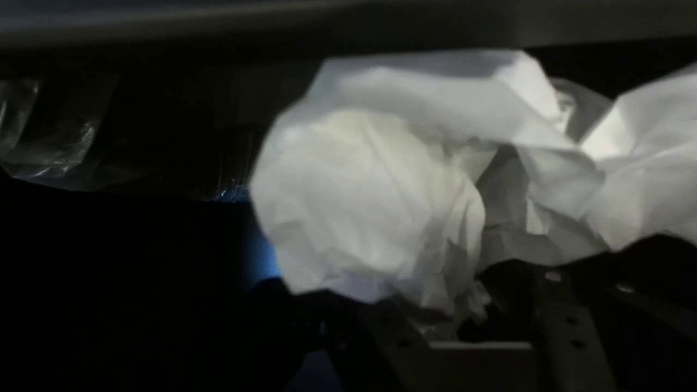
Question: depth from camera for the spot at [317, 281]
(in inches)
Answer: 4.2 inches

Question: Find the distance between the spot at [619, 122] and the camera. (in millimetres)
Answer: 100 millimetres

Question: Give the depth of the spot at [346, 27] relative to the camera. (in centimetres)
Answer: 7.6 centimetres

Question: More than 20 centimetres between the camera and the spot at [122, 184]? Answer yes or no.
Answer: Yes

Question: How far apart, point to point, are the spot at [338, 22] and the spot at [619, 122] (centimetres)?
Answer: 7.6 centimetres

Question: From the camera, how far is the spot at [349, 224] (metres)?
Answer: 0.100 metres

